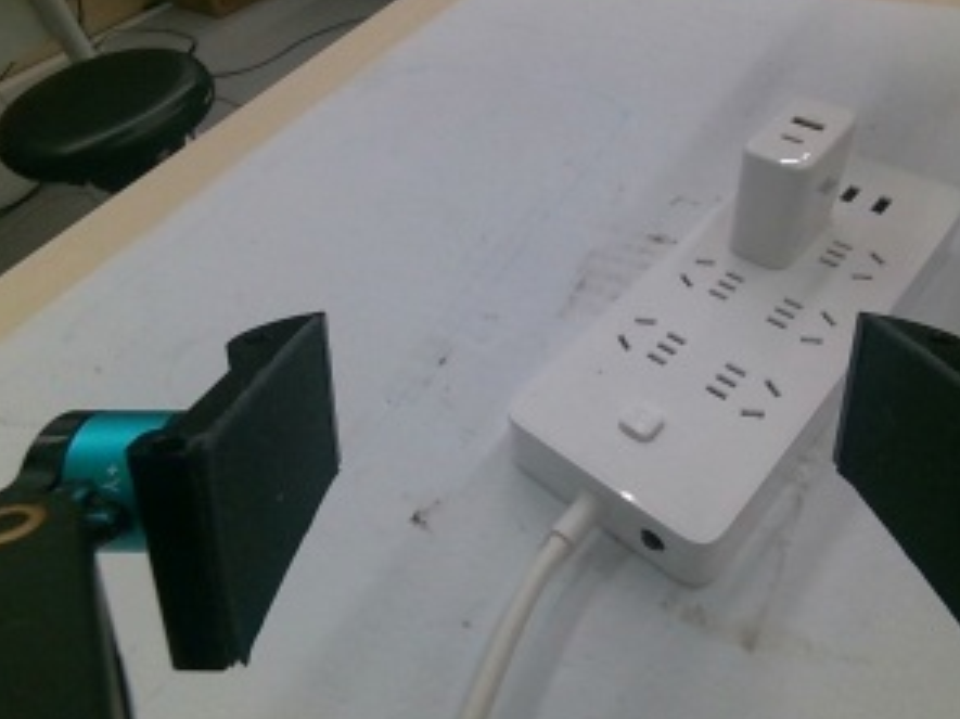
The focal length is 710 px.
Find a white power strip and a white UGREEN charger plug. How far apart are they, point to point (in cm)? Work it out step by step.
White power strip: at (658, 421), depth ≈ 24.0 cm
White UGREEN charger plug: at (795, 161), depth ≈ 25.6 cm
Difference across the image ≈ 10.7 cm
Depth difference = 25.6 - 24.0 = 1.6 cm
Straight-line distance = √(difference across the image² + depth difference²) = √(10.7² + 1.6²) = 10.8 cm
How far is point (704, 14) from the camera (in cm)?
51.3
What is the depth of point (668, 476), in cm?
22.8
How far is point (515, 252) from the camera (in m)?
0.353
